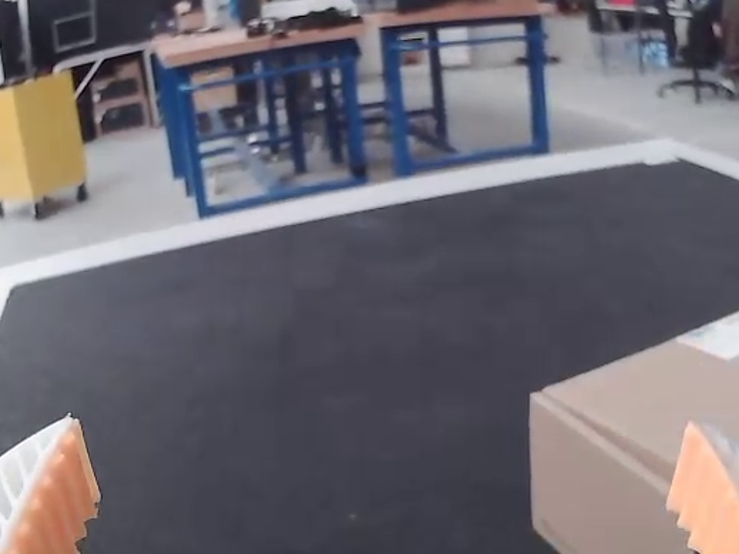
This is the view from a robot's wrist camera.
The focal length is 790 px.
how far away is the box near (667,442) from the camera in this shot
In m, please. 0.3 m
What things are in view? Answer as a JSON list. ["cardboard box", "gripper fingers", "black surface with white edge", "workbenches", "yellow cabinet on wheels", "office chair"]
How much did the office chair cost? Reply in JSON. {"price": null, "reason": "can't tell from the photo"}
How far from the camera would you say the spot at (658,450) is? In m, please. 0.3 m
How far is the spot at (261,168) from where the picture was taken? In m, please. 3.5 m
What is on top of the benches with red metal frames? The benches' metal frames are blue, not red, and there are some dark items on top that are too blurry to identify.
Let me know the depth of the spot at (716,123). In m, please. 4.5 m
